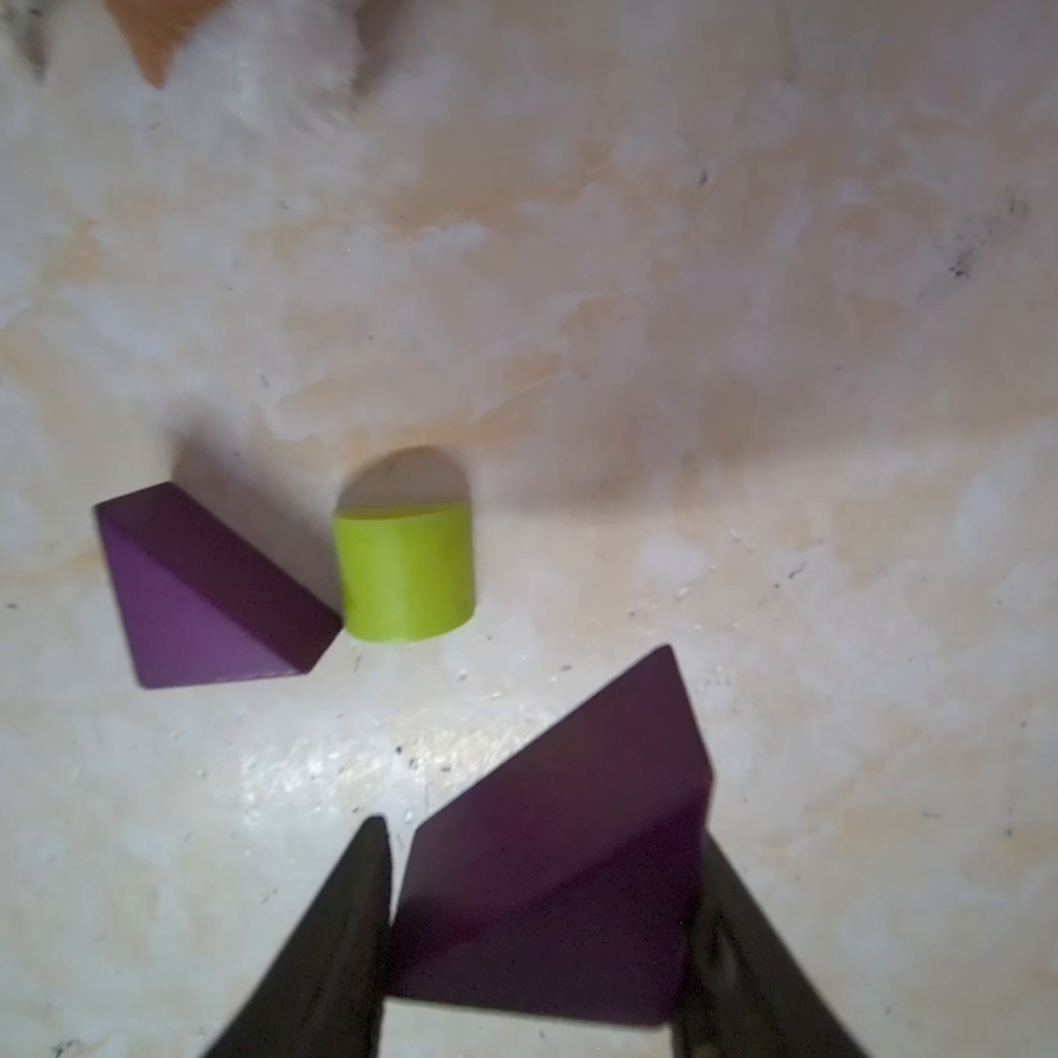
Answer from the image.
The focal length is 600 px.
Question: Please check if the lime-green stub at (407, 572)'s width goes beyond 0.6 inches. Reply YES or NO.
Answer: YES

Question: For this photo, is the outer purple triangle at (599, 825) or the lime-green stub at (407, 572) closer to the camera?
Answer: The outer purple triangle is in front.

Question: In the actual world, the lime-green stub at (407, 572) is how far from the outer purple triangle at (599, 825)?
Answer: Estimated: 0.078 metres.

